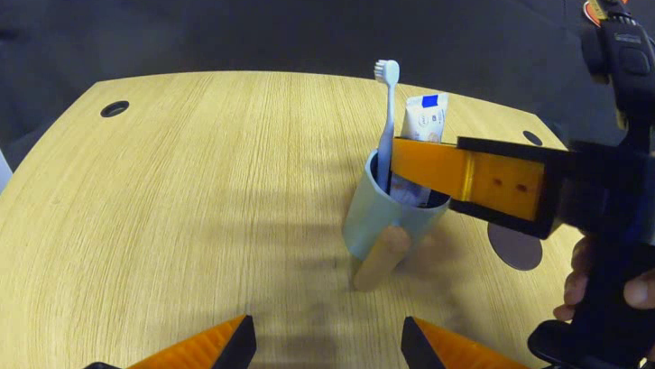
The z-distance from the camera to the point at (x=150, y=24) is 37.2 cm.
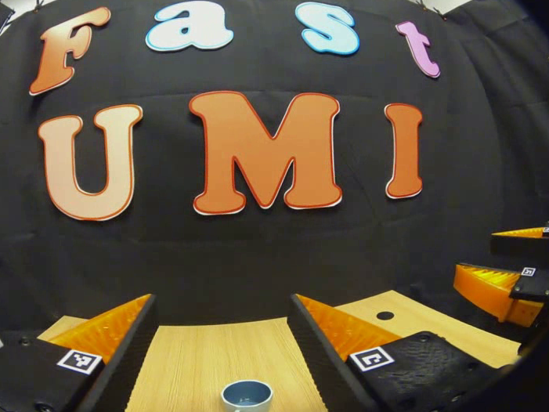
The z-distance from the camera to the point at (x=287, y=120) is 52.7 cm.
